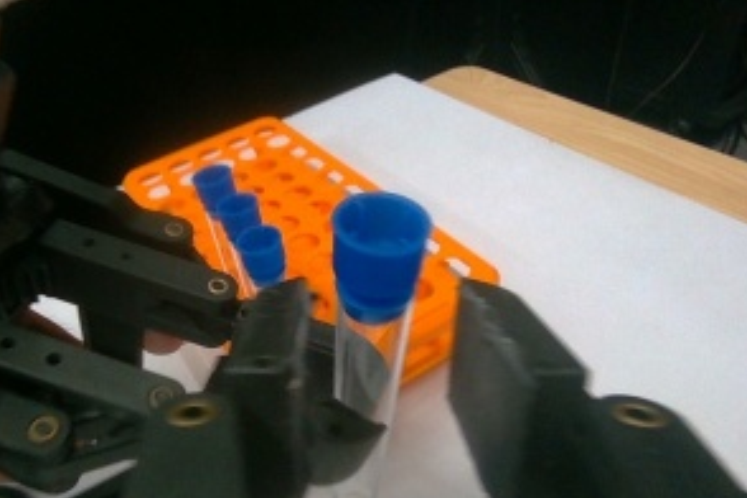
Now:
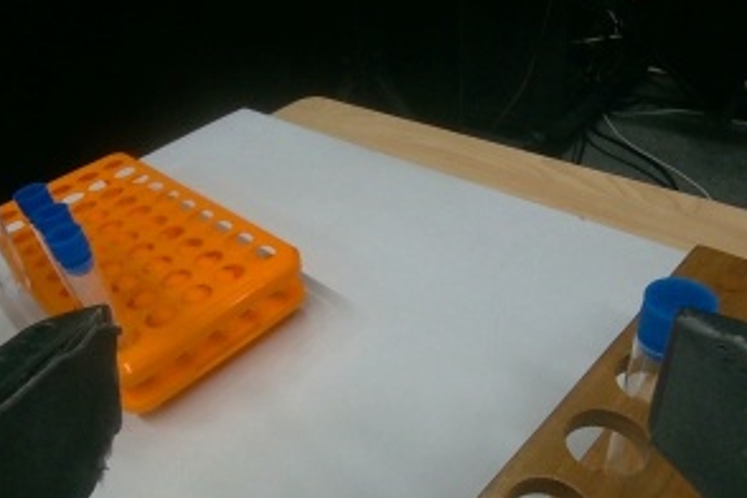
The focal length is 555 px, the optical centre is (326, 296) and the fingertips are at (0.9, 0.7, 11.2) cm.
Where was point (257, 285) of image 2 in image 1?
[452, 312]
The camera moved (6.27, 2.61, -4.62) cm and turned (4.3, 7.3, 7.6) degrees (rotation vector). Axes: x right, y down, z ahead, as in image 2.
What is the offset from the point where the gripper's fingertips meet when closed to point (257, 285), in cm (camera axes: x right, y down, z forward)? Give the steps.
Same point in image 1: (452, 312)
Lens distortion: small
Without the rotation = (452, 312) rotated by (-4.3, -7.3, -7.6) degrees = (384, 341)
Parallax in x = 384 - 257 = 127 px
Pixels from centre = 384 - 326 = 58 px
Depth = (focal length * move right - pixels from centre * move ahead) / parallax = (555 * 6.27 - 58 * (-4.62)) / 127 = (3479.85 - (-267.96)) / 127 = 3747.81 / 127 = 29.5 cm
Right of the camera = (x - centre x) * depth / focal length = (257 - 326) * 29.5 / 555 = -3.7 cm
Down from the camera = (y - centre y) * depth / focal length = (285 - 296) * 29.5 / 555 = -0.6 cm
From the fingertips = (right, down, depth) - fingertips = (-3.7, -0.6, 29.5) - (0.9, 0.7, 11.2) = (-4.6, -1.3, 18.3) cm
If I closed now, would that point be between the fingertips? no
